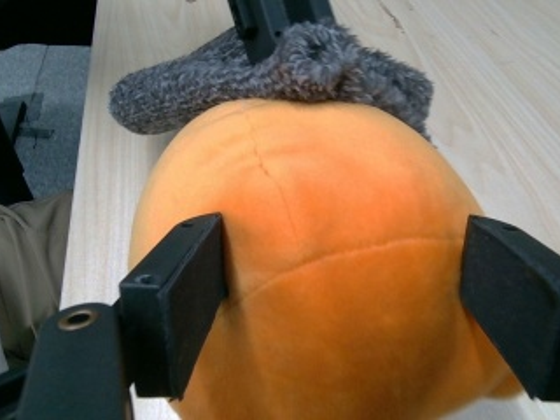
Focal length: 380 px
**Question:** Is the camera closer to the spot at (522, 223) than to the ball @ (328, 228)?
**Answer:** no

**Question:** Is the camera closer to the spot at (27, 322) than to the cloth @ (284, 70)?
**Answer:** no

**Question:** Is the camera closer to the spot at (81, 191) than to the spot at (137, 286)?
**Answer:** no

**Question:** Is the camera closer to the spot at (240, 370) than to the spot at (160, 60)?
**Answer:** yes

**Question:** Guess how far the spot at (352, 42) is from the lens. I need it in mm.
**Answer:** 132mm

